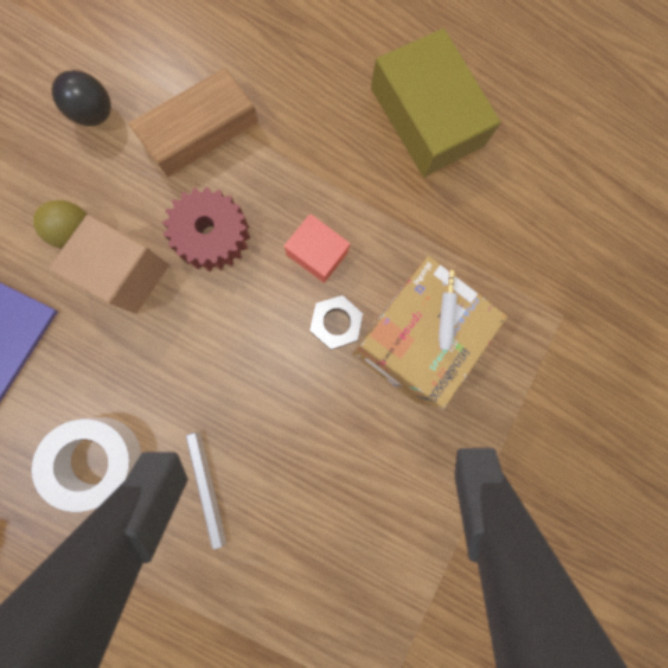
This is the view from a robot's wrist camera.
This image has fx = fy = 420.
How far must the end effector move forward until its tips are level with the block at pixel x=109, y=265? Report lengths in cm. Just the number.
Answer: 15.4
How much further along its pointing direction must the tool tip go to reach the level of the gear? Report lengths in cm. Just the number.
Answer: 20.2
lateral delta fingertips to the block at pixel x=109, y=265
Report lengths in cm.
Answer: left: 14.5
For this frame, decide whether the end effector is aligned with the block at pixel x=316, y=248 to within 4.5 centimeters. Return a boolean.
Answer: True
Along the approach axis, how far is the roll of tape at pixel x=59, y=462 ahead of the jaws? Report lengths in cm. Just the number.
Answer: 9.6
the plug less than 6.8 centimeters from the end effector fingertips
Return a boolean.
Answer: False
